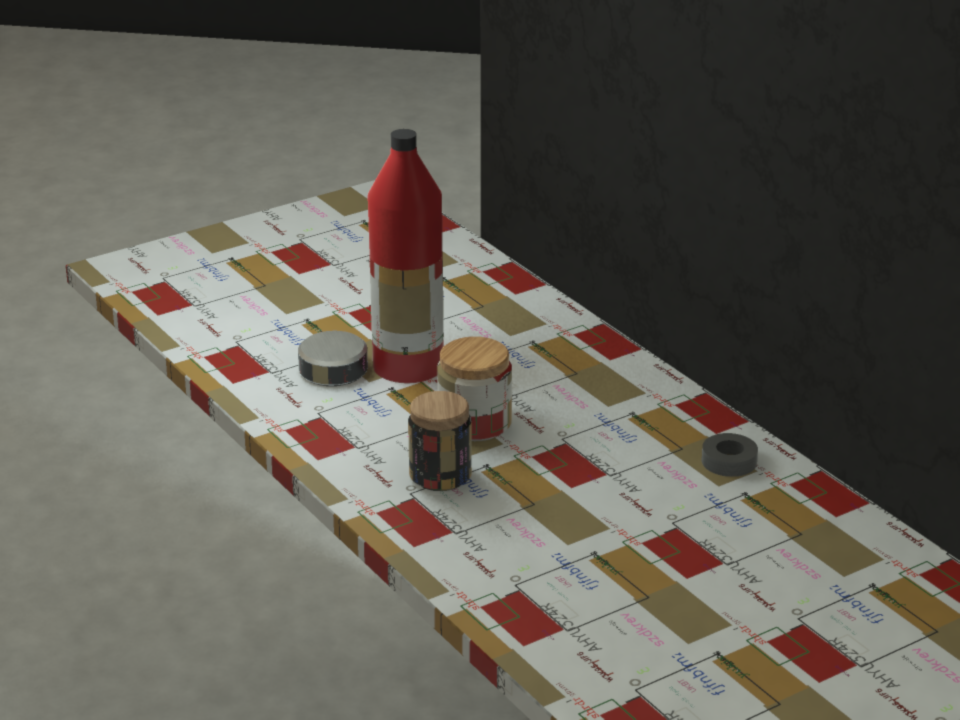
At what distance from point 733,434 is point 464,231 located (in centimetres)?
64.8

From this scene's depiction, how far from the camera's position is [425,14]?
19.458 feet

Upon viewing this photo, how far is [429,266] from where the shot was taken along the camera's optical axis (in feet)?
8.230

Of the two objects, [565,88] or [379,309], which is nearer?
[379,309]

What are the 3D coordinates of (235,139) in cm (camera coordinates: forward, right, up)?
(545.3, -63.1, 56.9)

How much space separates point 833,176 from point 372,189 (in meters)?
0.548

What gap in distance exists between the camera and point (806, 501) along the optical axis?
2.350 metres

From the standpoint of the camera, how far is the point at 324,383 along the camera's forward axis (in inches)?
100.95

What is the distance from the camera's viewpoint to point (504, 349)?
2450 millimetres

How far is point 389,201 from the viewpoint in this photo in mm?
2464

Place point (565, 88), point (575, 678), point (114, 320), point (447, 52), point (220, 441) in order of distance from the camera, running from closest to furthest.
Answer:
point (575, 678) → point (114, 320) → point (565, 88) → point (220, 441) → point (447, 52)

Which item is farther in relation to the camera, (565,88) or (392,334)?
(565,88)

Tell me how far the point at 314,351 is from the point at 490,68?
0.704m

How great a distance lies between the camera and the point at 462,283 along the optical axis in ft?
9.196

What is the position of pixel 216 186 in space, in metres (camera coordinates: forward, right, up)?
(5.206, -0.649, 0.428)

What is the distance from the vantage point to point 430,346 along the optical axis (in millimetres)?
2563

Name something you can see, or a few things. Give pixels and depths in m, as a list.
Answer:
- jar (479,382): 2.418 m

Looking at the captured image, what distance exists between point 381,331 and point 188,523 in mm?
1477
